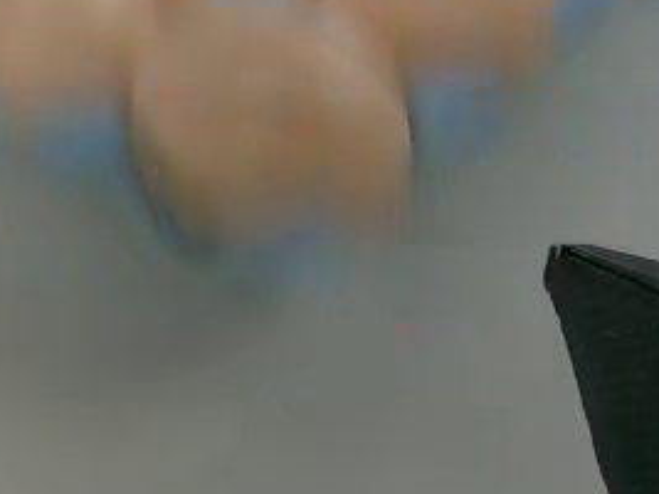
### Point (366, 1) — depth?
7.7 in

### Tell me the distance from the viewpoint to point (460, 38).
7.7 in

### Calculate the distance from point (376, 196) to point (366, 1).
1.8 in

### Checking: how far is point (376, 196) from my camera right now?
6.9 in

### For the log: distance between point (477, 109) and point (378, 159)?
1.3 in

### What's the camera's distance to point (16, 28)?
6.8 in

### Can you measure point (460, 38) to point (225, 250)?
2.4 in

